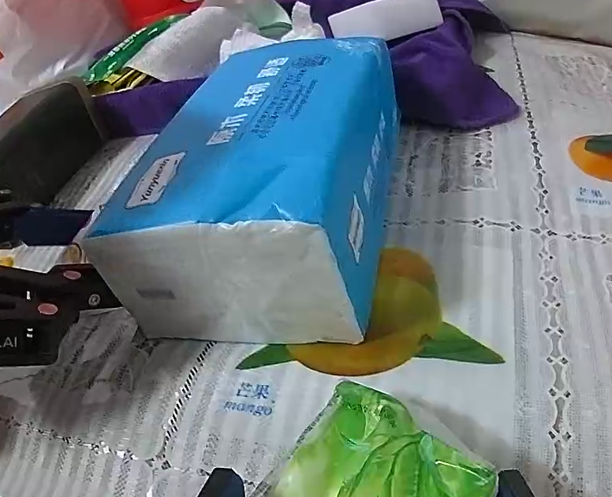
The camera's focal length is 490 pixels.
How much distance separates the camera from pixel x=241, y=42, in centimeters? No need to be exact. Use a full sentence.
Relative to the camera, pixel x=241, y=42 sits at a depth of 33 centimeters.
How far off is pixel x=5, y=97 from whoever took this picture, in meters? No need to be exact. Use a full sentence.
The camera is separated from pixel x=5, y=97 by 0.51 meters.
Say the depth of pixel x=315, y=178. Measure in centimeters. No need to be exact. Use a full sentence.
The estimated depth of pixel x=315, y=178 from the camera is 14 centimeters.
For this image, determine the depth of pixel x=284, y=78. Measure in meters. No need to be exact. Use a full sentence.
The distance from the camera to pixel x=284, y=78 is 0.20 meters.
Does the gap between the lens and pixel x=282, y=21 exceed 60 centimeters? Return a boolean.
false
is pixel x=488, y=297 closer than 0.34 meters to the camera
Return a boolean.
true
